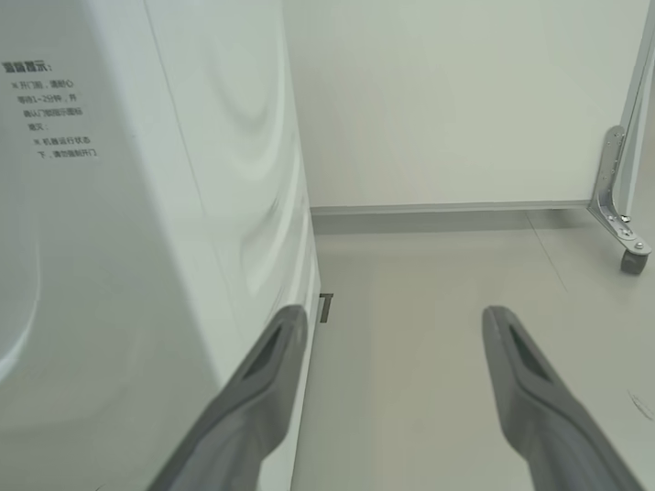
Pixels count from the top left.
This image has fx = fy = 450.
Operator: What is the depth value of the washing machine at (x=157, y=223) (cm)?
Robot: 26.3
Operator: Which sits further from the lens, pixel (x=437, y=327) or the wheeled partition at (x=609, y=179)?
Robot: wheeled partition at (x=609, y=179)
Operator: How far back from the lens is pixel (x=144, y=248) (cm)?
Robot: 27.1
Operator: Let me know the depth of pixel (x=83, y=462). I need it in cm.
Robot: 38.2
